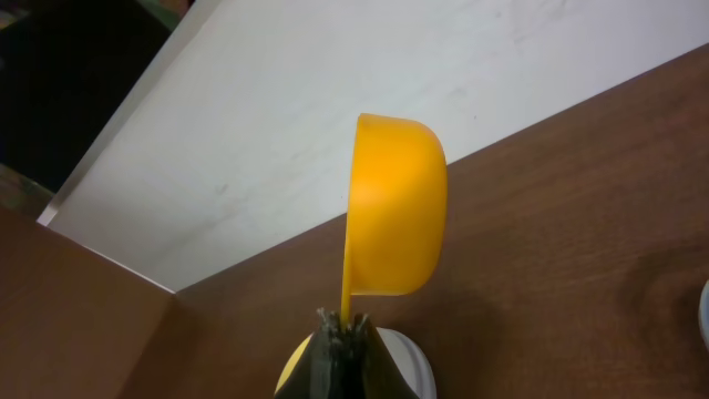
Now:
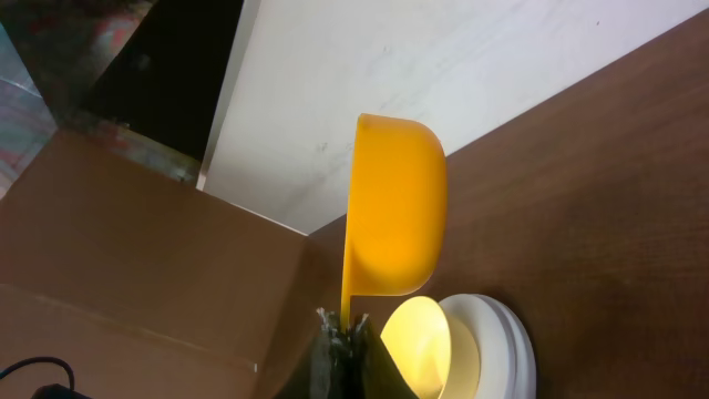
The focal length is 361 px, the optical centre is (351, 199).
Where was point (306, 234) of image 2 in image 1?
[173, 291]
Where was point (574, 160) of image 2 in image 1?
[458, 215]
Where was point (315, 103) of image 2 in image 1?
[227, 141]
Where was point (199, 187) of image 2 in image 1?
[43, 222]
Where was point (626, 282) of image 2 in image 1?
[503, 306]
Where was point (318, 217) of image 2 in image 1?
[194, 271]
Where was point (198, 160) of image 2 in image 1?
[52, 189]
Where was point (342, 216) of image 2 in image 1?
[224, 270]
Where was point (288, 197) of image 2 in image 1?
[164, 244]
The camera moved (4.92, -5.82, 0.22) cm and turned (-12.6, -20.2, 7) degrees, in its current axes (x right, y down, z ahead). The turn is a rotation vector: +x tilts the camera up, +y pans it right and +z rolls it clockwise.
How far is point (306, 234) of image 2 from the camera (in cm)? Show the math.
Same point in image 1: (173, 291)
Lens distortion: small
Corrected for the turn = (173, 291) rotated by (12.6, 20.2, -7) degrees = (322, 216)
Parallax in y = 216 - 234 = -18 px
Pixels from centre = 216 - 199 = 17 px
Depth = (focal length × move down - pixels from centre × move ahead) / parallax = (361 × (-5.82) - 17 × 0.22) / (-18) = (-2101.02 - 3.74) / (-18) = -2104.76 / (-18) = 116.9 cm
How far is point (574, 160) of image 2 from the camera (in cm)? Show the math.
Same point in image 1: (458, 215)
Lens distortion: small
Corrected for the turn = (458, 215) rotated by (12.6, 20.2, -7) degrees = (621, 104)
Parallax in y = 104 - 160 = -56 px
Pixels from centre = 104 - 199 = -95 px
Depth = (focal length × move down - pixels from centre × move ahead) / parallax = (361 × (-5.82) - (-95) × 0.22) / (-56) = (-2101.02 - (-20.9)) / (-56) = -2080.12 / (-56) = 37.1 cm
